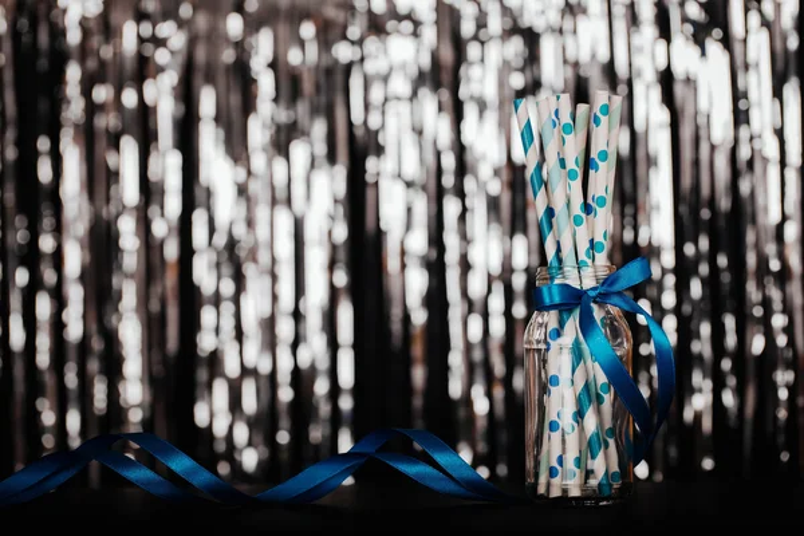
How long is the paper drinking straw at pixel 567,260, in centimeters?
Answer: about 19.7 centimeters
How long is the glass jar, in centimeters?
Answer: about 11.9 centimeters
How long is the bundle of straws, in centimeters?
Answer: about 20.6 centimeters
Planning a pinch grasp on the paper drinking straw at pixel 567,260: how wide is it, in centimeters?
Answer: about 0.7 centimeters
